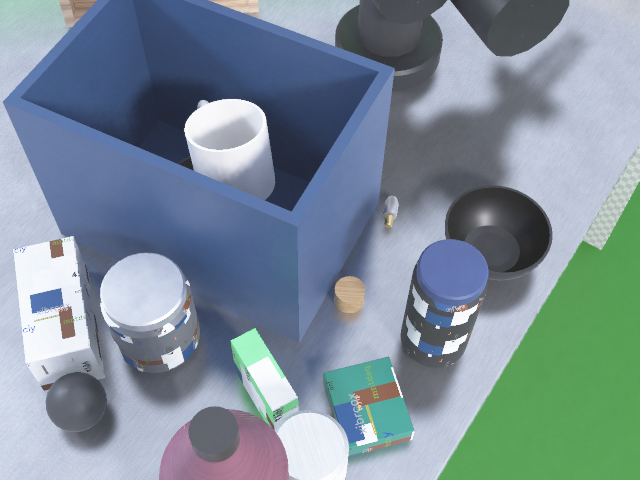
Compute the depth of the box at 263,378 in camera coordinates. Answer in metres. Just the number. 0.790
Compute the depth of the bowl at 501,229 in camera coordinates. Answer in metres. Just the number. 0.965
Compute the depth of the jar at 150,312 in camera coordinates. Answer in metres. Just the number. 0.790
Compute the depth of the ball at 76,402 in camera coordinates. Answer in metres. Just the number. 0.796
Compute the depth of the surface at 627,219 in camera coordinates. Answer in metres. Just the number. 1.935
